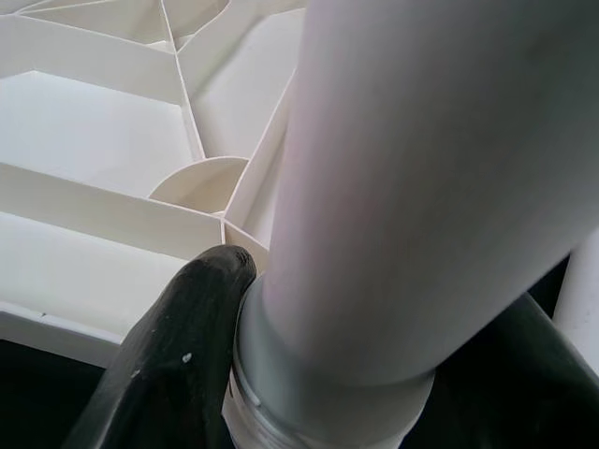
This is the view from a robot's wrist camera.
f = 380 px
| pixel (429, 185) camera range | 4.9 cm |
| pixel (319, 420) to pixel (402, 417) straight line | 1.5 cm |
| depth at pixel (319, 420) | 6.4 cm |
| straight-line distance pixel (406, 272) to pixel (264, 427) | 4.0 cm |
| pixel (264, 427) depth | 6.9 cm |
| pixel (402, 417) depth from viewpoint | 6.7 cm |
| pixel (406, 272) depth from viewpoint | 5.6 cm |
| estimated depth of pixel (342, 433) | 6.5 cm |
